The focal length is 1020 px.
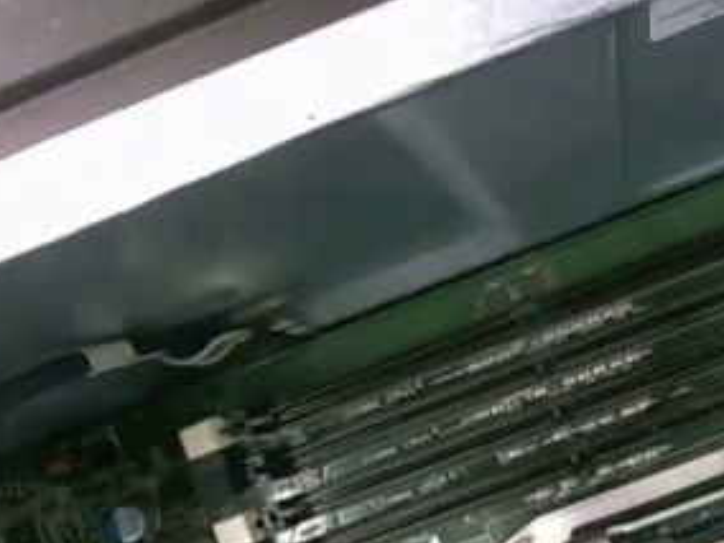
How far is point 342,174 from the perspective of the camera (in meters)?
0.13

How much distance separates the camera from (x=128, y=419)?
23.3 cm

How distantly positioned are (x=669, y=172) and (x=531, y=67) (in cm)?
9.2

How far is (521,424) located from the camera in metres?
0.21

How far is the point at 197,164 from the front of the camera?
2.82 inches

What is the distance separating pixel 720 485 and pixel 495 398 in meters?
0.05

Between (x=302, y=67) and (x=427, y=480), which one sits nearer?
(x=302, y=67)

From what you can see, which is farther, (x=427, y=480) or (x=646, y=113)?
(x=427, y=480)

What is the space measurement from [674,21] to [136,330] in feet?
0.35

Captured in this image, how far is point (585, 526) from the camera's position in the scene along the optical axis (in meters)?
0.20

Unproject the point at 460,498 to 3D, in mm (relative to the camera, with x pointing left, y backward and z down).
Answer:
(-21, -212, 48)

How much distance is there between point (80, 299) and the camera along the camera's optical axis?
0.15 metres

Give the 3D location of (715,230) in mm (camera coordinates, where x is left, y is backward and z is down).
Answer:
(-73, -202, -9)

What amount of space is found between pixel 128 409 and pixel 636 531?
11.4cm

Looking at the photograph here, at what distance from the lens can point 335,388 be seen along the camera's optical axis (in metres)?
0.22

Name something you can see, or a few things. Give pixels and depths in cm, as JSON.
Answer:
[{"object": "case wall", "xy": [483, 126], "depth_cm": 12.2}]

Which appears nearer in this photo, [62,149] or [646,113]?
[62,149]

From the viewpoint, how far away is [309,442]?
21.9 cm
